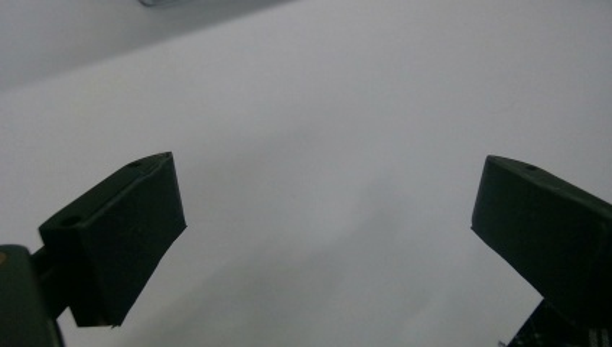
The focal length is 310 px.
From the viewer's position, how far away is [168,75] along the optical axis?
191 millimetres

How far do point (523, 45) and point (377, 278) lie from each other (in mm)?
232

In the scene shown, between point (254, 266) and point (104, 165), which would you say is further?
point (104, 165)

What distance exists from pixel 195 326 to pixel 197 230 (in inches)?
1.50

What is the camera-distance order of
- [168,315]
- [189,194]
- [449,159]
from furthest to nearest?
[449,159]
[189,194]
[168,315]

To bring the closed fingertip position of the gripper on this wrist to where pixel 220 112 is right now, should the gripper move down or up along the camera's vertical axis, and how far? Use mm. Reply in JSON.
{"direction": "up", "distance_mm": 42}

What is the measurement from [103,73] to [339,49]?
0.499ft

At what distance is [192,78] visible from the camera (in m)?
0.191

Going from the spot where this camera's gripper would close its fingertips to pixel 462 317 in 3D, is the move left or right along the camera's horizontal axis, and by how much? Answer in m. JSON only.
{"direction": "right", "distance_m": 0.054}

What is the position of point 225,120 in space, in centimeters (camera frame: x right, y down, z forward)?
(-4.5, -2.9, 17.4)

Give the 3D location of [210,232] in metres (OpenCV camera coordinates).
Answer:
(-0.041, 0.025, 0.135)

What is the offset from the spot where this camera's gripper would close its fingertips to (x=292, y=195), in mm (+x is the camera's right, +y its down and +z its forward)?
(-16, 3, 35)

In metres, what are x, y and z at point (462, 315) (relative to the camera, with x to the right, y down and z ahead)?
(0.064, 0.058, 0.127)

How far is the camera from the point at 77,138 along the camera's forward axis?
15.8 cm

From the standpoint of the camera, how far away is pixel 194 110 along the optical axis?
0.176 meters

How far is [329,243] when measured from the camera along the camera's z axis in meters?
0.138

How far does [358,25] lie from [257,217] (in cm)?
17.9

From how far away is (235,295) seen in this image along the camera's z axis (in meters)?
0.122

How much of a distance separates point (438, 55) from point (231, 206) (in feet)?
0.607

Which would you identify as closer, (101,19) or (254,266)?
(254,266)

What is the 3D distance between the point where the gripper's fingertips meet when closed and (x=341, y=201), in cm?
3.7

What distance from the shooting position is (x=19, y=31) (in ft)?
0.656

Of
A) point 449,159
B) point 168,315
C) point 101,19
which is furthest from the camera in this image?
point 101,19

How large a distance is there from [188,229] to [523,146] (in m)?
0.188

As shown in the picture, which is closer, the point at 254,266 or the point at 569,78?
the point at 254,266

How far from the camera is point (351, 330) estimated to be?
0.393ft

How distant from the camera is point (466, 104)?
0.653ft
